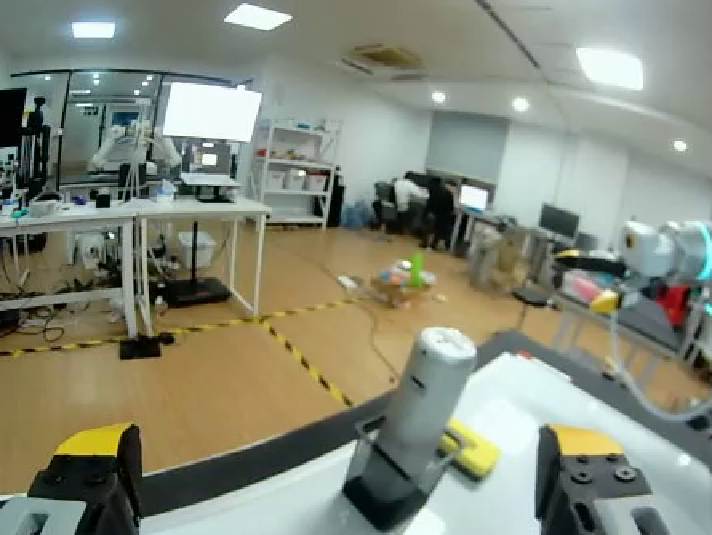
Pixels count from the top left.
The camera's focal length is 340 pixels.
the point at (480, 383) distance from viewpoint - 0.54 m
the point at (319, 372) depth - 1.77 m
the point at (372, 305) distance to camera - 2.78 m
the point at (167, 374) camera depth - 1.44 m
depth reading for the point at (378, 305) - 2.80 m
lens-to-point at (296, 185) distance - 4.71 m
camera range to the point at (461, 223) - 5.09 m
